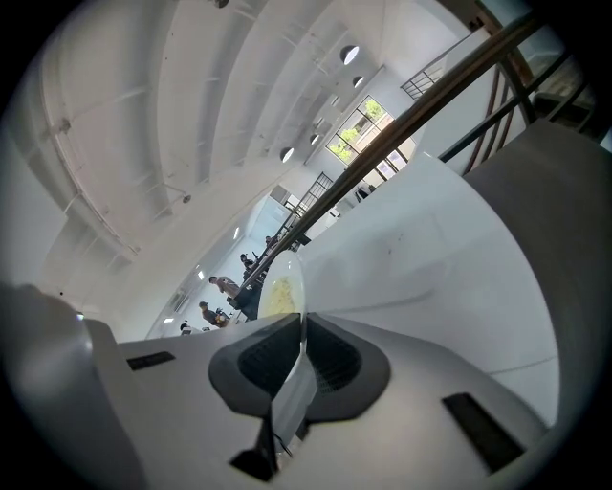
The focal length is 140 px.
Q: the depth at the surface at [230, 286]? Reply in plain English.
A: The camera is 3.16 m from the surface at [230, 286].
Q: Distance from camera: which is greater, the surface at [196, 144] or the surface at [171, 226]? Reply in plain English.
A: My answer is the surface at [171, 226].
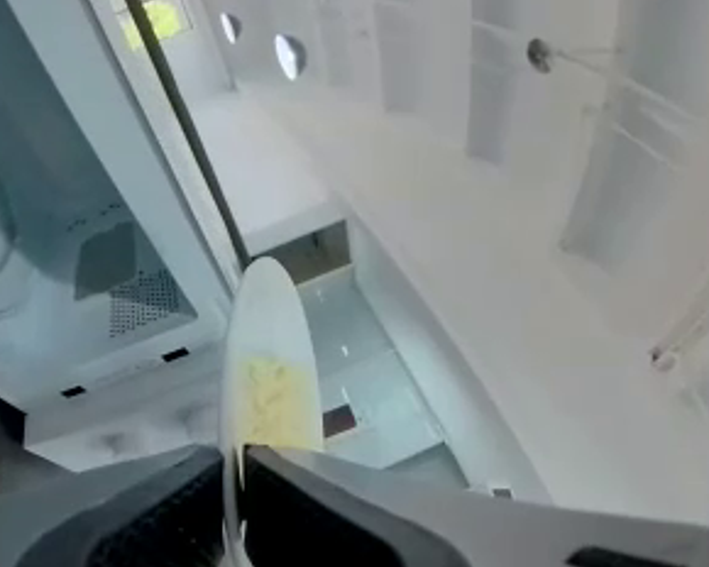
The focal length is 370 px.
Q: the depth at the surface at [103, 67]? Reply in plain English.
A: The camera is 0.13 m from the surface at [103, 67].
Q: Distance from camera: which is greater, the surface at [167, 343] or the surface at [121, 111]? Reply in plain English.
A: My answer is the surface at [167, 343].
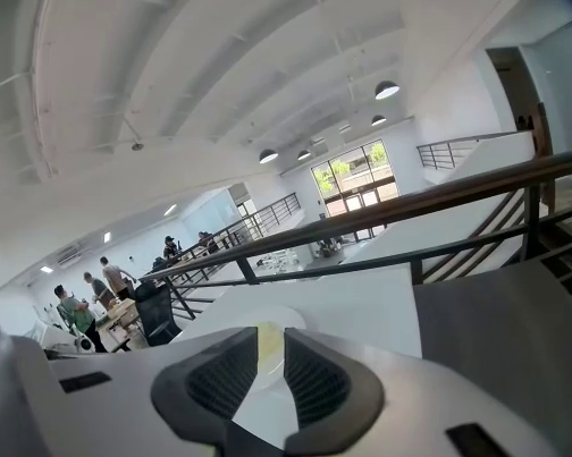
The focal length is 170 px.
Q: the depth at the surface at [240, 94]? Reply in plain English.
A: The camera is 3.29 m from the surface at [240, 94].
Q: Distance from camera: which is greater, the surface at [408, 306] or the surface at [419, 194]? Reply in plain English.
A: My answer is the surface at [419, 194].
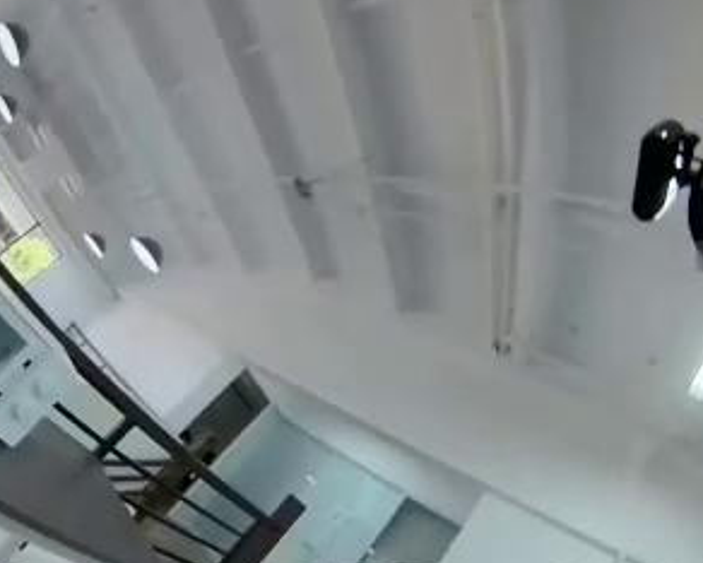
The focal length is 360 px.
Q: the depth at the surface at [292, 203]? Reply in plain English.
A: The camera is 4.31 m from the surface at [292, 203].
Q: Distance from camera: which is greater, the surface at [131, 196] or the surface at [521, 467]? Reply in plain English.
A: My answer is the surface at [131, 196].
